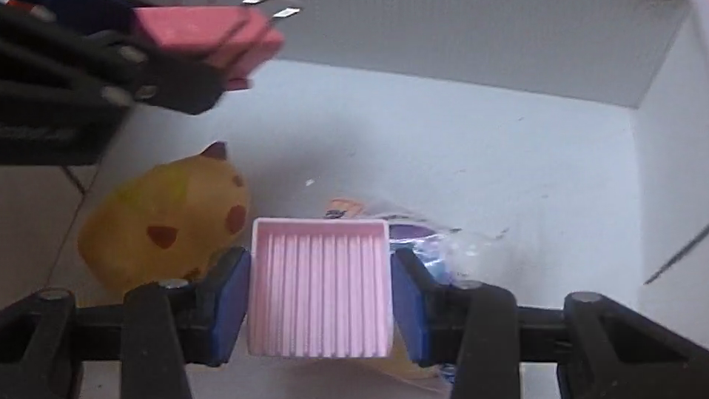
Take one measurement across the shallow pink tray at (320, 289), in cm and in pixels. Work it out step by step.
Real size ≈ 3.9 cm
Edges: (320, 357), (321, 219)
Size in the image = √((321 - 320)² + (357 - 219)²) = 138 px
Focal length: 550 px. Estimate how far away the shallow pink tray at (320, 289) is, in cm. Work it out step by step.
Distance = focal length × real size / size in the image = 550 × 3.9 / 138 = 15.5 cm
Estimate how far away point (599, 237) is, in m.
0.225
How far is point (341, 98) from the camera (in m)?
0.279
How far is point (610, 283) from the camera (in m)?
0.212
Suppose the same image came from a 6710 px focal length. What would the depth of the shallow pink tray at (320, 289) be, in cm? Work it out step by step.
Distance = focal length × real size / size in the image = 6710 × 3.9 / 138 = 189.6 cm
